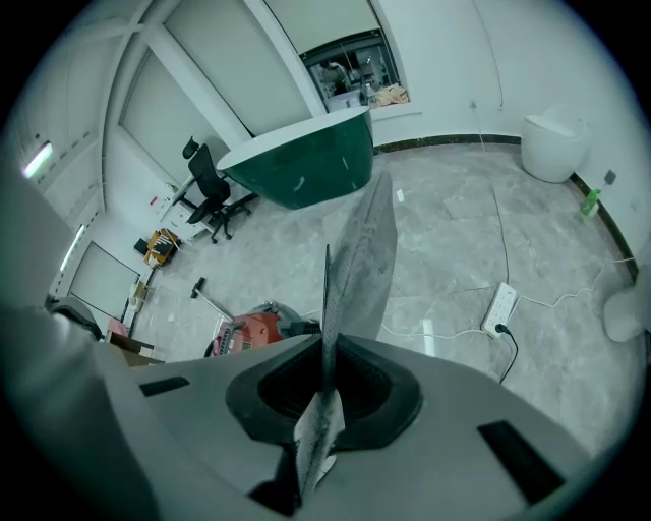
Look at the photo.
The green tub located at (300,158) is at a depth of 87.0 cm.
Compared with point (429,344), point (369,150) is farther from the lens by 41.8 cm.
Comparing the office chair located at (209,189) and point (436,216), the more distant object is the office chair located at (209,189).
